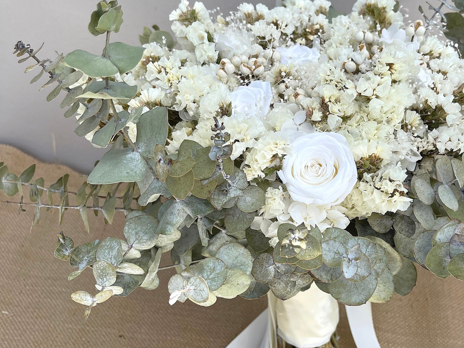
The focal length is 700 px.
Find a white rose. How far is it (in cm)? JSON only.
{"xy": [319, 168], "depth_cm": 46.8}
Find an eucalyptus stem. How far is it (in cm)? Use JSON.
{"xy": [58, 206], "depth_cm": 52.2}
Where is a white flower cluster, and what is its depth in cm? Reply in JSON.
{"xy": [319, 94], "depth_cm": 50.3}
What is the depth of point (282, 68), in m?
0.524
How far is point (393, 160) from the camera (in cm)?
50.0
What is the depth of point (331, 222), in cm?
50.7
